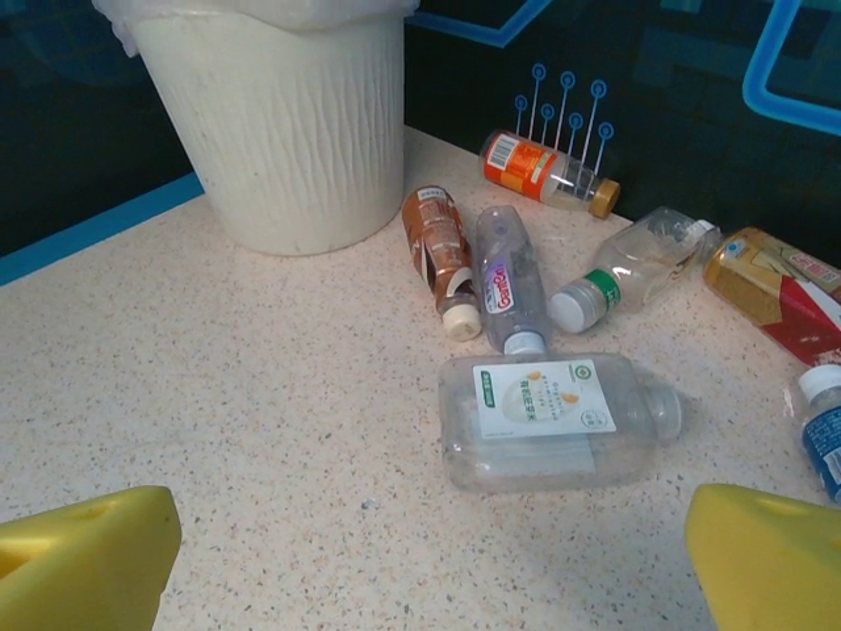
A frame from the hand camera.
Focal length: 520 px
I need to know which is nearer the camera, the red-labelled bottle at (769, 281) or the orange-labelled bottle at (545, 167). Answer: The red-labelled bottle, I think.
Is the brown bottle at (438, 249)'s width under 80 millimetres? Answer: Yes.
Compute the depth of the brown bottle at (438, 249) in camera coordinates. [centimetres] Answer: Depth: 46.6 centimetres.
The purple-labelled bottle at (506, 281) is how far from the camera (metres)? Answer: 0.427 metres or so.
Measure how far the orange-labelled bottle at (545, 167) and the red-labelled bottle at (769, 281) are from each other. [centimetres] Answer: It comes to 24.7 centimetres.
